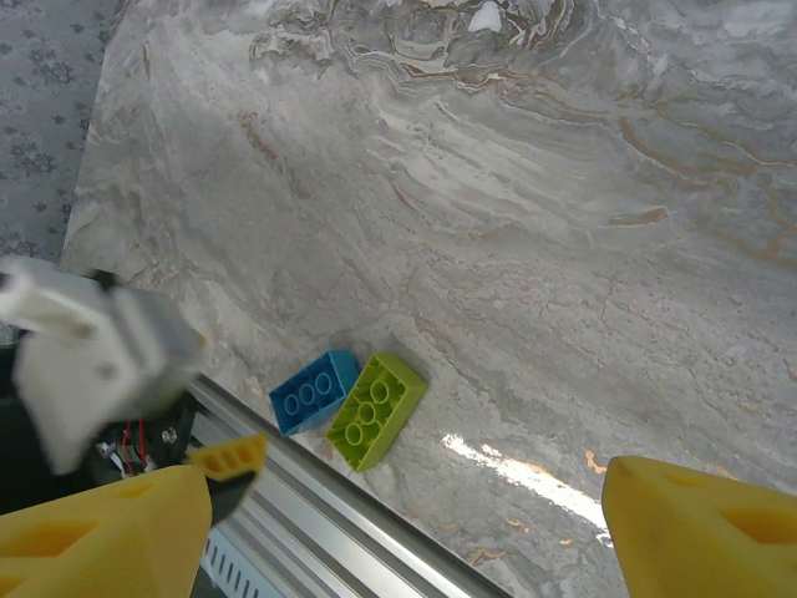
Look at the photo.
For the light blue brick at (314, 389), the width is 3.6 cm.
Between the metal rail at (335, 530) and the light blue brick at (314, 389), the distance is 9.7 cm.
Of the lime green brick at (376, 410) and the metal rail, the one in front from the camera's view is the lime green brick.
The distance from the camera to the light blue brick at (314, 389) is 30.5 cm.
